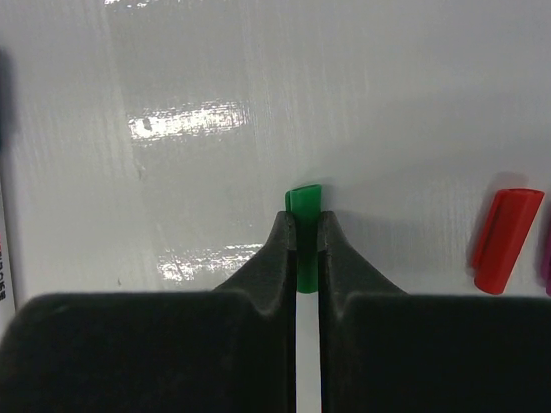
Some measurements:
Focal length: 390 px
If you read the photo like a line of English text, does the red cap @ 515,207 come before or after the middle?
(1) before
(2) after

2

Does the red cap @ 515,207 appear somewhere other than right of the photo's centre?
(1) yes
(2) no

2

